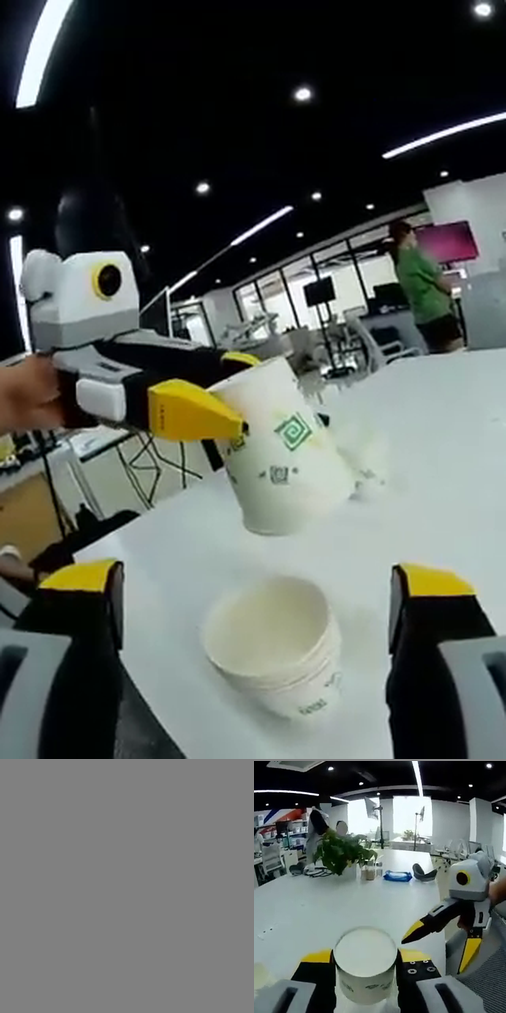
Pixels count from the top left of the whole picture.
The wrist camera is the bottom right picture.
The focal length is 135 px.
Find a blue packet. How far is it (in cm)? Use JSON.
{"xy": [397, 876], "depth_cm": 82.4}
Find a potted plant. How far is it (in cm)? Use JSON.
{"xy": [338, 851], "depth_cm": 72.1}
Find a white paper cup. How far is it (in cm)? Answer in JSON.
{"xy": [365, 964], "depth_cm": 8.6}
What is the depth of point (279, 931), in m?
0.416
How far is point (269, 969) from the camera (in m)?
0.257
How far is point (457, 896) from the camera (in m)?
0.205
